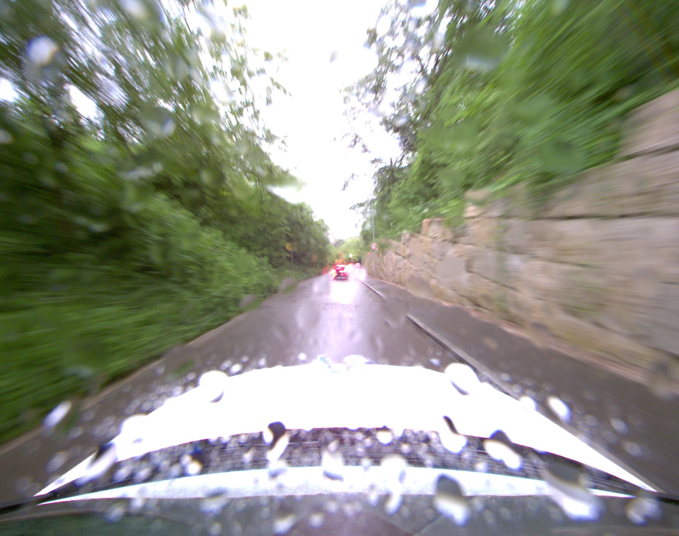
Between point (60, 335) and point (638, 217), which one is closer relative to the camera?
point (60, 335)

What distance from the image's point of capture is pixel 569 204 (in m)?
4.37

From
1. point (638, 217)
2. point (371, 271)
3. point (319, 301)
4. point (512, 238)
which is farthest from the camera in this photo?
point (371, 271)

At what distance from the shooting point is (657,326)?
3.13 metres

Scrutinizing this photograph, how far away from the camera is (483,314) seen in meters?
6.25

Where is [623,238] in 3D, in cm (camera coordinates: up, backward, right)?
(38, -354, 359)

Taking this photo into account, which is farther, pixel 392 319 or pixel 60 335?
pixel 392 319

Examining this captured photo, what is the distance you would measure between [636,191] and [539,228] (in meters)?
1.54

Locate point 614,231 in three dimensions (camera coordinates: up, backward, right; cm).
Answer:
(47, -363, 357)

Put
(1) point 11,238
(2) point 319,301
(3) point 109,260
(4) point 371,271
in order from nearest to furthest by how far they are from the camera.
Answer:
(1) point 11,238, (3) point 109,260, (2) point 319,301, (4) point 371,271

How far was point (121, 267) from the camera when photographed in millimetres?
6741

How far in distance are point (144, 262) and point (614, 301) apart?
31.4 ft

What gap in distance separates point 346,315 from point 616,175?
6096 millimetres

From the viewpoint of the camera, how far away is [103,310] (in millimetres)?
3969

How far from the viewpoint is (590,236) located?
13.0 ft

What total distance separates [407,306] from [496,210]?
11.5 ft

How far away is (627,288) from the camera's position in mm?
3447

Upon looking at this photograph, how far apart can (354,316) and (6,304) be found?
20.8 ft

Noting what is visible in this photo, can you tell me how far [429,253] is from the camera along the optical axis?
10779 mm

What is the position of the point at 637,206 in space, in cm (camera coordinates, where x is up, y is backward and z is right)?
(74, -337, 361)

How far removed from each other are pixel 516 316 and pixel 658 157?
10.7ft

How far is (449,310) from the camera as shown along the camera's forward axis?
7203 millimetres

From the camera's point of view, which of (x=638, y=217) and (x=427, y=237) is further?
(x=427, y=237)
